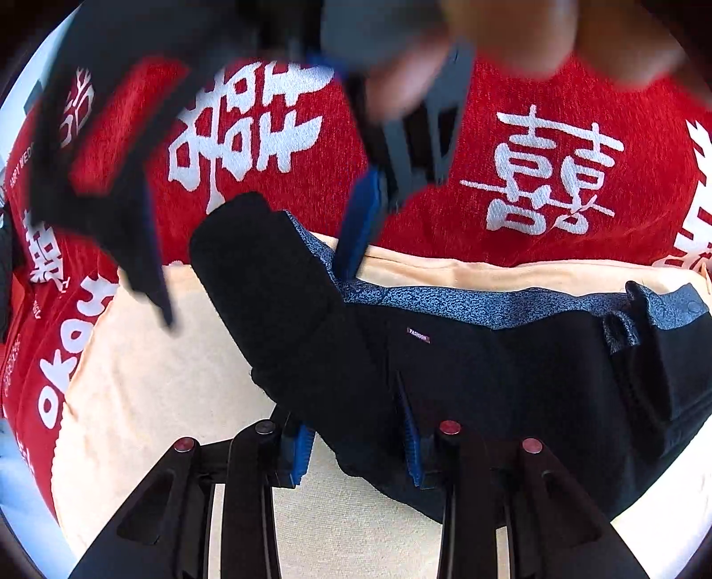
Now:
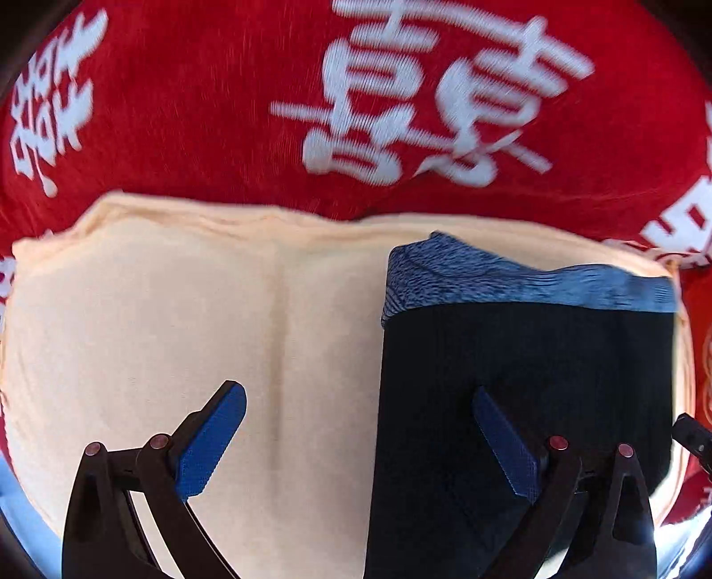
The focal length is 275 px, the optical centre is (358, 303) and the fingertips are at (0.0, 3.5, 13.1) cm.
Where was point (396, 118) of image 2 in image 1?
[543, 190]
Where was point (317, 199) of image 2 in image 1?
[489, 250]
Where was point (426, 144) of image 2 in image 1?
[559, 207]
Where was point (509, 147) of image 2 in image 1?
[593, 204]
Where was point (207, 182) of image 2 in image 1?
[400, 232]
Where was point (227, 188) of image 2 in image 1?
[414, 240]
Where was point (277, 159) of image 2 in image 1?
[466, 217]
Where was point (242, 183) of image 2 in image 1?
[430, 236]
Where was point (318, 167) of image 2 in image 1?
[495, 224]
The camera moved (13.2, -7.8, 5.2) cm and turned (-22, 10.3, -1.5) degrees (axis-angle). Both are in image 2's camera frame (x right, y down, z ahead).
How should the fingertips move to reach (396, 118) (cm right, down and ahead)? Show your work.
Same point in image 1: (543, 190)
Lens distortion: too large to triangulate
Estimated depth ~ 13.7 cm
Right of the camera ~ 2.3 cm
Down from the camera ~ -11.2 cm
Offset = (right, down, depth) - fingertips = (2.3, -11.2, 13.7) - (0.0, 3.5, 13.1) = (2.3, -14.7, 0.6) cm
Between the fingers? no
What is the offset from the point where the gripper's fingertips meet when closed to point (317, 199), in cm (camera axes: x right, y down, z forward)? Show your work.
Same point in image 1: (489, 250)
Lens distortion: too large to triangulate
Estimated depth ~ 20.8 cm
Right of the camera ~ -3.3 cm
Down from the camera ~ -8.3 cm
Offset = (right, down, depth) - fingertips = (-3.3, -8.3, 20.8) - (0.0, 3.5, 13.1) = (-3.3, -11.8, 7.7) cm
Between the fingers? no
